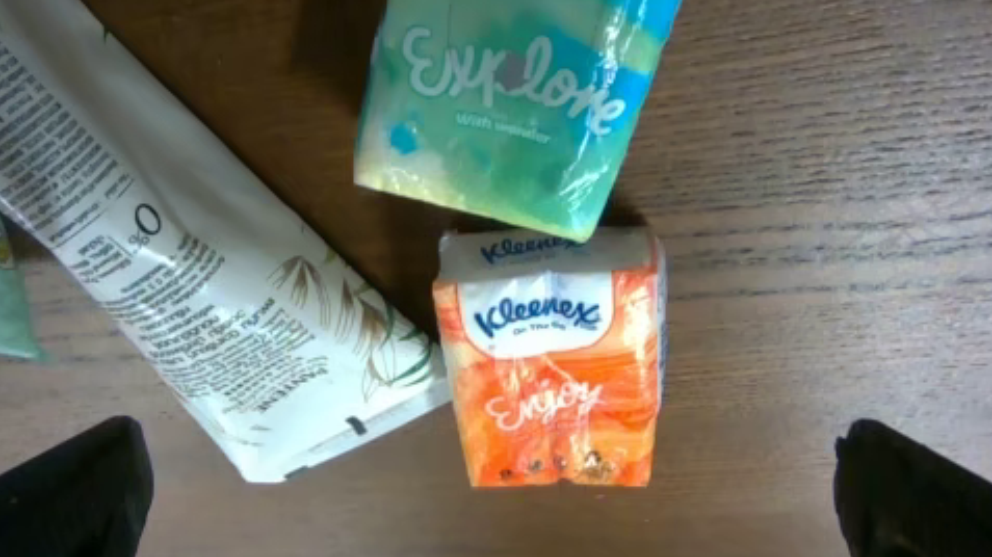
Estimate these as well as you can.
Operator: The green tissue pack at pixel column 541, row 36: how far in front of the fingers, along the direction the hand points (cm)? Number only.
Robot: 4.7
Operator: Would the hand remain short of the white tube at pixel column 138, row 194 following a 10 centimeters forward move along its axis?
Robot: no
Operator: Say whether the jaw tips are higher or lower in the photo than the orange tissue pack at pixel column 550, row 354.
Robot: lower
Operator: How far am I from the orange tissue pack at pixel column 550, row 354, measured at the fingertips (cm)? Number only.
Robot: 7.3
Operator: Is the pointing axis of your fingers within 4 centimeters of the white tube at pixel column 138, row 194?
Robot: no
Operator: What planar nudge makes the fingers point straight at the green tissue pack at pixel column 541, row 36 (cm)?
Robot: 1.0 right / 5.0 up
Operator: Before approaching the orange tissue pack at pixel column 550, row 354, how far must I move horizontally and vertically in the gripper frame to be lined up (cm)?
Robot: 1.6 right / 3.0 down
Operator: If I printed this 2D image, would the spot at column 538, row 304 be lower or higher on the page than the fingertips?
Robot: higher
